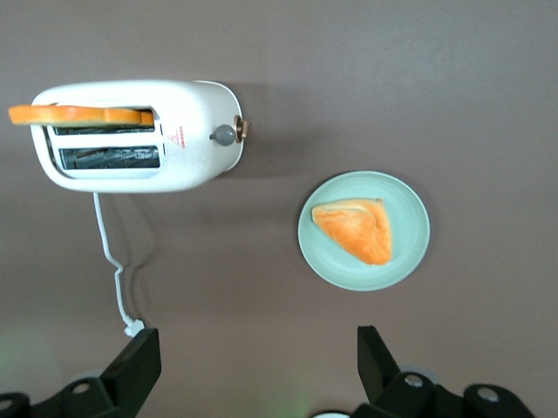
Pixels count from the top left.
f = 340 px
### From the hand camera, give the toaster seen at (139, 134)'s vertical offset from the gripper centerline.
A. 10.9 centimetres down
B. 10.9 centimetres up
B

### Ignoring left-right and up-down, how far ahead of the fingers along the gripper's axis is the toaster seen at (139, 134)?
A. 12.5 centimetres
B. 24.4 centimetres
B

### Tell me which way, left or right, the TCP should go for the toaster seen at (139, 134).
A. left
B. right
A

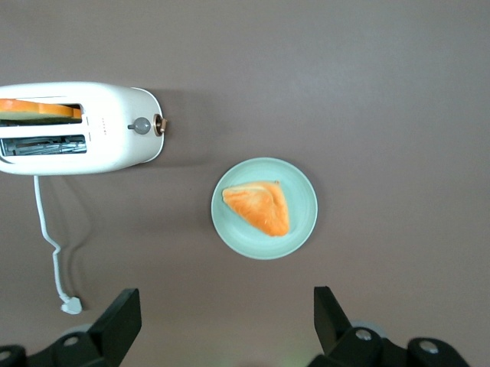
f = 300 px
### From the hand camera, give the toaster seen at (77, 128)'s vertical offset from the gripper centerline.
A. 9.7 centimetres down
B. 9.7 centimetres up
B

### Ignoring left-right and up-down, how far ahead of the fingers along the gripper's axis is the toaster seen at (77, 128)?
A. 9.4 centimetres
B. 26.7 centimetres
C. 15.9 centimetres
B

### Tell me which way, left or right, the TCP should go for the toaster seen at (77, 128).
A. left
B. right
A

